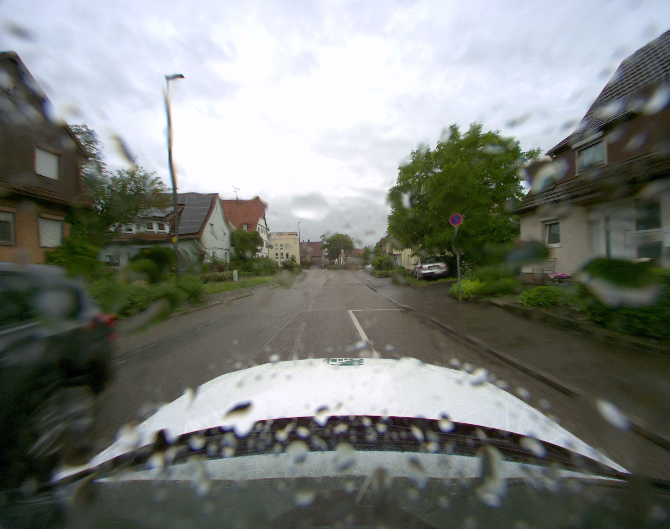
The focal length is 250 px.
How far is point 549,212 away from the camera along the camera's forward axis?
9157 mm

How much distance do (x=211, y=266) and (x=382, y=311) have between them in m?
18.5

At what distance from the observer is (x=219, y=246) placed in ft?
83.9

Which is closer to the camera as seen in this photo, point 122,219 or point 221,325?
point 221,325

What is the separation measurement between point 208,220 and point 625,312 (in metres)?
26.0

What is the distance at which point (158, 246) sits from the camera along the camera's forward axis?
20.5m

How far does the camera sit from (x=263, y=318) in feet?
24.2

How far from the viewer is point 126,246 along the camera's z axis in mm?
21202

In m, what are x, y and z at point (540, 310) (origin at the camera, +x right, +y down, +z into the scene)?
(4.52, 1.06, 5.64)

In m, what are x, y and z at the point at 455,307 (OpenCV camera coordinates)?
(3.54, 1.36, 7.68)

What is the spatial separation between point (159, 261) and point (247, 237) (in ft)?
33.5

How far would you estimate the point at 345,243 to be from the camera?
60405 millimetres

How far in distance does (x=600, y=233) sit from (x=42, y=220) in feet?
63.8

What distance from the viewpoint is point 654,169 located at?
5891 millimetres

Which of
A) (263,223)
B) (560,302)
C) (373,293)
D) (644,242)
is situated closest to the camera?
(560,302)

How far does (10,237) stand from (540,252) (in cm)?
2156

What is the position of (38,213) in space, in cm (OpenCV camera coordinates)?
(-1133, -186, 944)

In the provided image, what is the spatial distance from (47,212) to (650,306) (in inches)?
675

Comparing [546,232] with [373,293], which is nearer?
[546,232]

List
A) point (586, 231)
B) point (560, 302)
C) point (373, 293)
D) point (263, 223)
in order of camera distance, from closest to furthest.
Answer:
point (560, 302)
point (586, 231)
point (373, 293)
point (263, 223)

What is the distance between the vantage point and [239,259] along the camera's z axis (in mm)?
28357

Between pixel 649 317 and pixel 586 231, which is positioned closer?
pixel 649 317

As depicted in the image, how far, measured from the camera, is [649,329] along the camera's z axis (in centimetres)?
384
